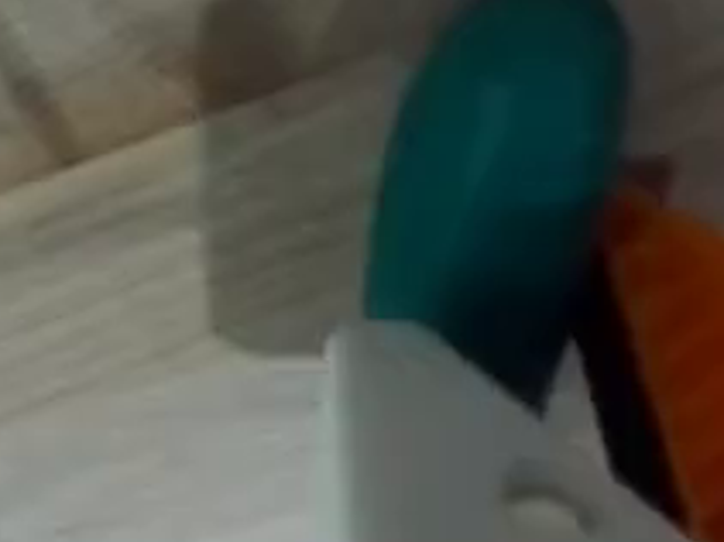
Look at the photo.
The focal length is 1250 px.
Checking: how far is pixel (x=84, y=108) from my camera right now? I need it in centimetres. about 16.2 cm
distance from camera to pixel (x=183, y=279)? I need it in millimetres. about 179 mm
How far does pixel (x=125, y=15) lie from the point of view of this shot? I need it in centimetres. about 15.6 cm
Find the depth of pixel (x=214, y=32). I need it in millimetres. about 158 mm
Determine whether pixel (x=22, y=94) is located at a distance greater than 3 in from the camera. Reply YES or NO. YES
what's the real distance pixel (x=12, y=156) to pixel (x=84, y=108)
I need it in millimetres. about 12 mm
